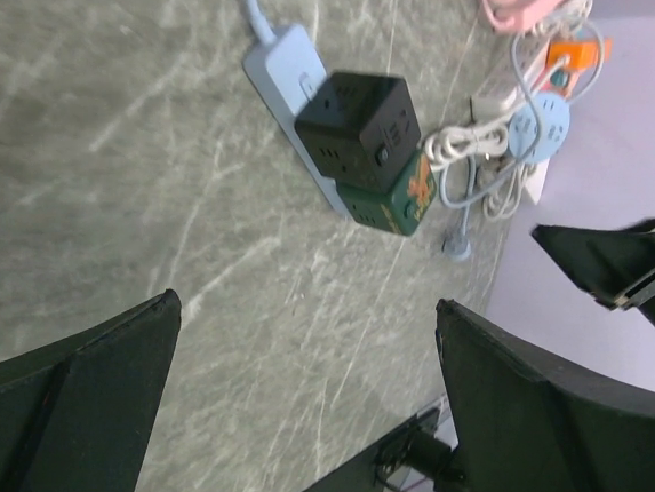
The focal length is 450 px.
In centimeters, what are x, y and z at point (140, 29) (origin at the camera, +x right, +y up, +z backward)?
(-10.3, 12.0, -24.6)

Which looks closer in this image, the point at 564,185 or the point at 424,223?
the point at 424,223

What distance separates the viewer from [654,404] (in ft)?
0.214

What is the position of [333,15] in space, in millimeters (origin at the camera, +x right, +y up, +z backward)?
(5, 183, -356)

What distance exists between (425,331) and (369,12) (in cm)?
45.6

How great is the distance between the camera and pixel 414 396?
719 mm

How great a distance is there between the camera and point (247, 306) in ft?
1.210

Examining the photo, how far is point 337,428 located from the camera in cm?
54.8

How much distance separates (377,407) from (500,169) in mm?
391

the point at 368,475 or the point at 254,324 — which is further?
the point at 368,475

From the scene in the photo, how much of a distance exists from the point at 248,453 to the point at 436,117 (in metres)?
0.418

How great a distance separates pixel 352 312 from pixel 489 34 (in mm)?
397

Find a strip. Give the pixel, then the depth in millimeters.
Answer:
(286, 81), 302 millimeters

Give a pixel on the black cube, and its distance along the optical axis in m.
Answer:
(358, 119), 0.288 m

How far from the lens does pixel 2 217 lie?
21.9cm

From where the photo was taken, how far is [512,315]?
90.2 centimetres

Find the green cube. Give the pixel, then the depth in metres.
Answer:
[391,193], 0.335 metres

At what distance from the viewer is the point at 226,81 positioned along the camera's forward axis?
298 mm

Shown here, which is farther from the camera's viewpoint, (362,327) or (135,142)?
(362,327)

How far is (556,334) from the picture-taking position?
0.854 m
